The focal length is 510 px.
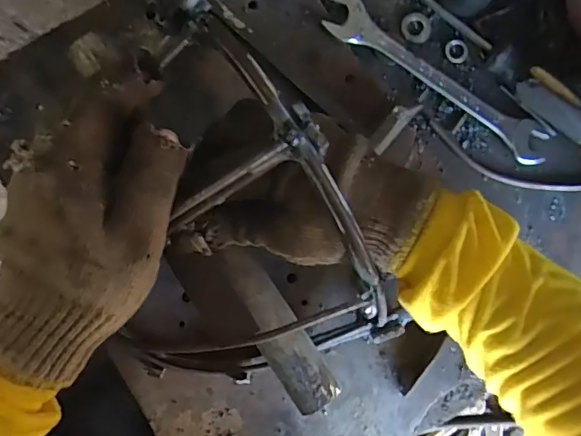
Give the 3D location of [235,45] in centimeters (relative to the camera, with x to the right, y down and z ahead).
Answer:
(-4.2, -13.1, 38.5)

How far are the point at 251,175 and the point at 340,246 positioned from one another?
68 mm

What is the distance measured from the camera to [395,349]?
384 millimetres

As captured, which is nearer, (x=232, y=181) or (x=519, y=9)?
(x=232, y=181)

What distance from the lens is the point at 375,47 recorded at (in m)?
0.400

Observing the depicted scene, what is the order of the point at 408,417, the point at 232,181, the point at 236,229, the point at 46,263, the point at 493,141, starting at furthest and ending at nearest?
the point at 493,141 → the point at 408,417 → the point at 236,229 → the point at 232,181 → the point at 46,263

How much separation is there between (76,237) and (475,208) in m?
0.212

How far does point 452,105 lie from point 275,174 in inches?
8.16

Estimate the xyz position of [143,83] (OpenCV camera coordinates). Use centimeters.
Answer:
(-7.8, -7.1, 26.8)

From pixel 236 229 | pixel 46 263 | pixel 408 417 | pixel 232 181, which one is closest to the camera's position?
pixel 46 263

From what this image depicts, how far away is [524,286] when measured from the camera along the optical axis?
27.3 centimetres

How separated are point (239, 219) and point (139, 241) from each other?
76 mm

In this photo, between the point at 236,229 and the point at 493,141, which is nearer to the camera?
the point at 236,229

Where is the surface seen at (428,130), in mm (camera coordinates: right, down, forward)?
(114, -72, 417)

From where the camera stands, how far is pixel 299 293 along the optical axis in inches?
15.22

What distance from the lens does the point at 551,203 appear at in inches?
16.55

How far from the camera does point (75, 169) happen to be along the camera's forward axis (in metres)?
0.237

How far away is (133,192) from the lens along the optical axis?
245 mm

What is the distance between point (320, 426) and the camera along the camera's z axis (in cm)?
37.6

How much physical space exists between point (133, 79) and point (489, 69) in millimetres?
290

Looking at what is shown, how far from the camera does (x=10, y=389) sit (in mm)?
233

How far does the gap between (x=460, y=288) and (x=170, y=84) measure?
0.846 feet

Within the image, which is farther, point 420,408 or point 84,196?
point 420,408
